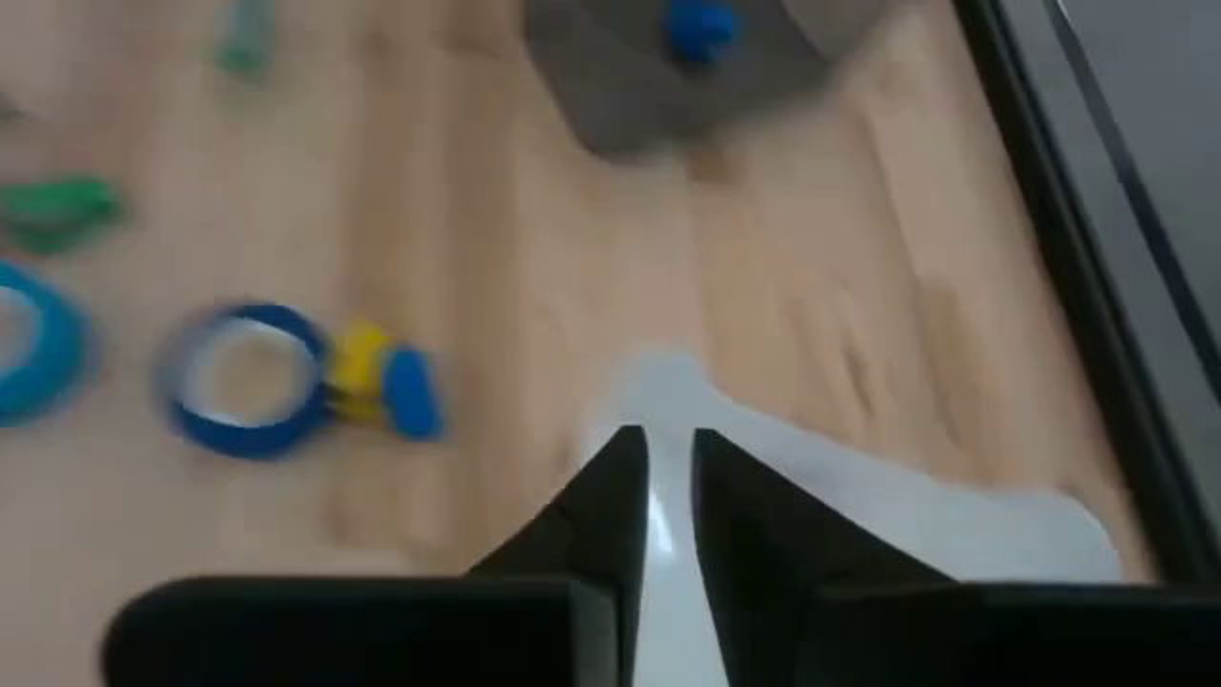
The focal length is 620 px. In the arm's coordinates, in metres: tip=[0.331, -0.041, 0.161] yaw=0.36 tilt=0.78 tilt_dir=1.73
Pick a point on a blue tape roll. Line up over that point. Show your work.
Blue tape roll: at (256, 441)
Spot straight below the gripper: (555, 543)
Offset right in the image ≈ -0.118 m
Offset up in the image ≈ 0.032 m
Image right, in the arm's axes = (cos(yaw), sin(yaw)) = (cos(0.36), sin(0.36)) = (0.936, 0.352)
Image up, in the arm's axes = (-sin(yaw), cos(yaw)) = (-0.352, 0.936)
Move = offset right × image right + offset up × image up = -0.118 × (0.936, 0.352) + 0.032 × (-0.352, 0.936) = (-0.122, -0.012) m
Goal = tip + move = (0.331, -0.041) + (-0.122, -0.012) = (0.209, -0.053) m
Length of the move = √((-0.122)² + (-0.012)²) = 0.123 m
Lined up before the move (within 0.02 m)? 0.123 ≥ 0.02, so no
